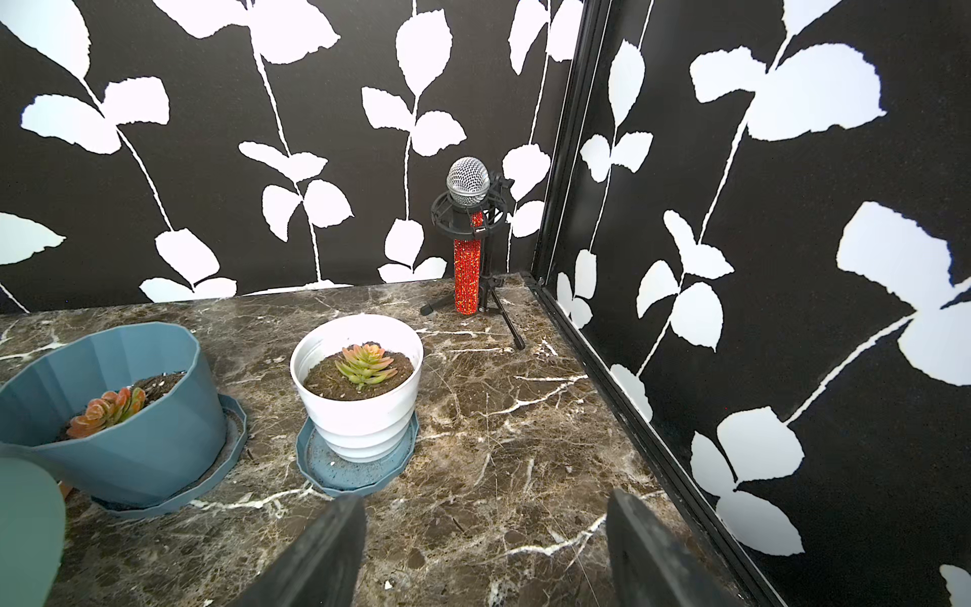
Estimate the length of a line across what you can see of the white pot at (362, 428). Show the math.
Actual size ≈ 14.9 cm
Edges: (338, 318), (395, 446)
Apparent size = √((395 - 338)² + (446 - 318)²) = 140 px
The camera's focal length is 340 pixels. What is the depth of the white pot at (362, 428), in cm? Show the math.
Depth = focal length × actual size / apparent size = 340 × 14.9 / 140 = 36.2 cm
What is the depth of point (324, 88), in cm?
50.4
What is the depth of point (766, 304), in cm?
36.0
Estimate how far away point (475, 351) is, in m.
0.55
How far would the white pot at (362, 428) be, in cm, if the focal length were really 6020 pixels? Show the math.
Depth = focal length × actual size / apparent size = 6020 × 14.9 / 140 = 640.7 cm
